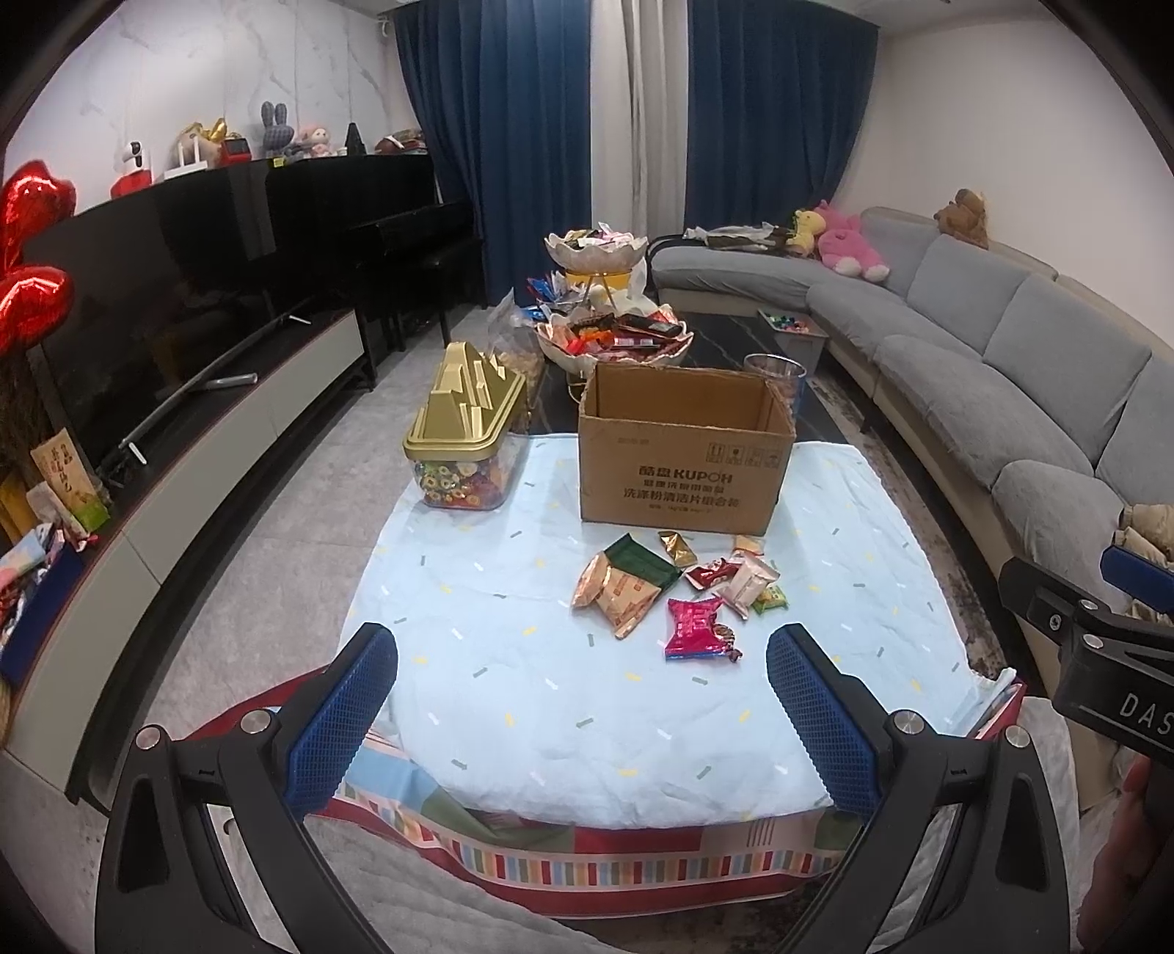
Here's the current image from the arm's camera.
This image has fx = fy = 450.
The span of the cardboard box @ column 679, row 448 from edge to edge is 22.9 cm.
